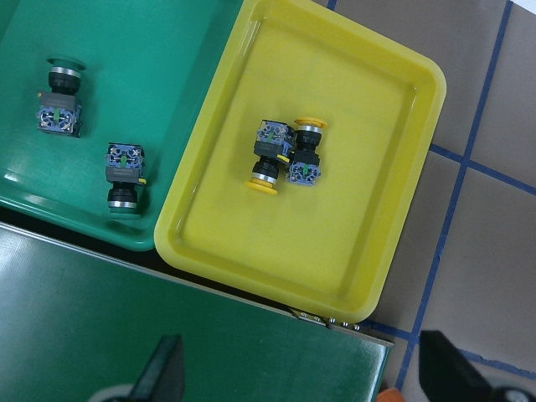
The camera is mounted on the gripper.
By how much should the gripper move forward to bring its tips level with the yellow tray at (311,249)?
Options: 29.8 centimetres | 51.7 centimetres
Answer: 29.8 centimetres
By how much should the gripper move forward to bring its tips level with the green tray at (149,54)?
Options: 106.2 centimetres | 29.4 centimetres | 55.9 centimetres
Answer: 29.4 centimetres
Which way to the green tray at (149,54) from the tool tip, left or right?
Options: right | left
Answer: left
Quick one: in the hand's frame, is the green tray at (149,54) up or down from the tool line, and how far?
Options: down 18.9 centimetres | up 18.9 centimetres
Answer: up 18.9 centimetres
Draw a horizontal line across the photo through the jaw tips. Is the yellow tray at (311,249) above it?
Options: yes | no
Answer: yes
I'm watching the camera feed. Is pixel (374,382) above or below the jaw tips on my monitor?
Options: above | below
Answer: below
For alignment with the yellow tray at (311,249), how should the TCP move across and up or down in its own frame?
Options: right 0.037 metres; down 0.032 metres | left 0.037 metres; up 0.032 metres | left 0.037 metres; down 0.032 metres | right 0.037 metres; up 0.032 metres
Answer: right 0.037 metres; down 0.032 metres
